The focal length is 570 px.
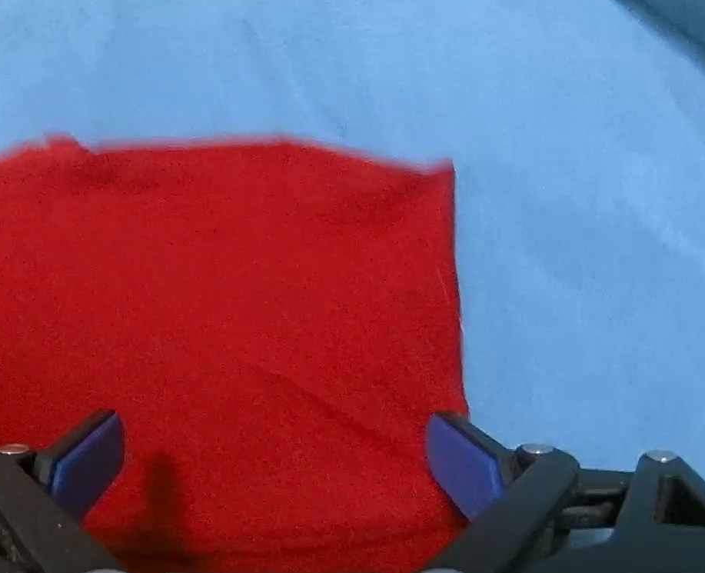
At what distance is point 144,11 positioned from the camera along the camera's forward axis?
0.358 metres

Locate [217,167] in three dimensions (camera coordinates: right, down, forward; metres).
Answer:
(-0.053, -0.048, 0.223)

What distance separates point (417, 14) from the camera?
0.304 metres

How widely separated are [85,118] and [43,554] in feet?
0.840

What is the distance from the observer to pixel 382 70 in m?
0.262

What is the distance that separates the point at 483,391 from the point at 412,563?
0.176 ft

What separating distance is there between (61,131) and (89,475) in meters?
0.218

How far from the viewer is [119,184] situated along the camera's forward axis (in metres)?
0.221

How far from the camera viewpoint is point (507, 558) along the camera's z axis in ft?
0.212

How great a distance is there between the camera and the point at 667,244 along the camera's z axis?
18.4cm

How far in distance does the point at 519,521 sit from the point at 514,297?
0.107m

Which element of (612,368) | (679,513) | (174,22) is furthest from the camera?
(174,22)

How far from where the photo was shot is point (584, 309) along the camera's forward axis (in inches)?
6.62

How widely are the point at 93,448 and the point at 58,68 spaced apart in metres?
0.303

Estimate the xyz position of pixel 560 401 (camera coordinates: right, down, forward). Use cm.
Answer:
(5.9, 3.1, 15.1)

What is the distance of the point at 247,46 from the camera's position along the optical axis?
0.972ft

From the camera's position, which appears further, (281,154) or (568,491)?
(281,154)

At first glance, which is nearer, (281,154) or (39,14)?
(281,154)

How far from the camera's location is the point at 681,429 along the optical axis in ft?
0.457

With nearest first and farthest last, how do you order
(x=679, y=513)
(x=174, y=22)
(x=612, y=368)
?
(x=679, y=513) → (x=612, y=368) → (x=174, y=22)

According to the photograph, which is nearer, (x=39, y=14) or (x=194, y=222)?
(x=194, y=222)

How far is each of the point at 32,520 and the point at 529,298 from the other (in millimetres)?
148

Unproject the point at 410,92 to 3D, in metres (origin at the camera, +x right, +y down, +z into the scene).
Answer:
(0.028, -0.086, 0.246)
